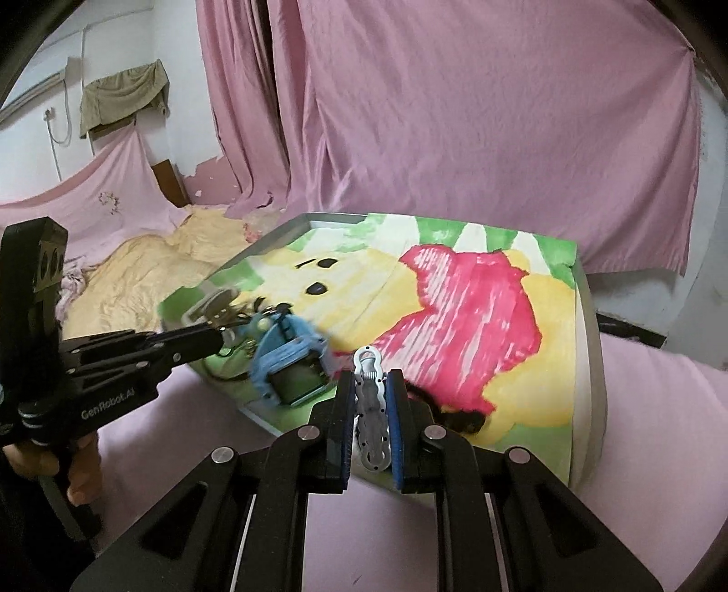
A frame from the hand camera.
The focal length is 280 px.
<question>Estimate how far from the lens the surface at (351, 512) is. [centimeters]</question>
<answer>I'd estimate 12.4cm.</answer>
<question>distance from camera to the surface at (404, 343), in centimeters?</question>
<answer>The camera is 21.1cm from the surface at (404, 343).</answer>
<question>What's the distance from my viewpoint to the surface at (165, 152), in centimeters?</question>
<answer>Maybe 170.7cm.</answer>
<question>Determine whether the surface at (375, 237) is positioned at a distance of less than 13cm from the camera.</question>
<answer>No.</answer>
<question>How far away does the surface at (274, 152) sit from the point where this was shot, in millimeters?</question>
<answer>It's roughly 1213mm from the lens.</answer>
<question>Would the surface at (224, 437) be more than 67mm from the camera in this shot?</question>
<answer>Yes.</answer>
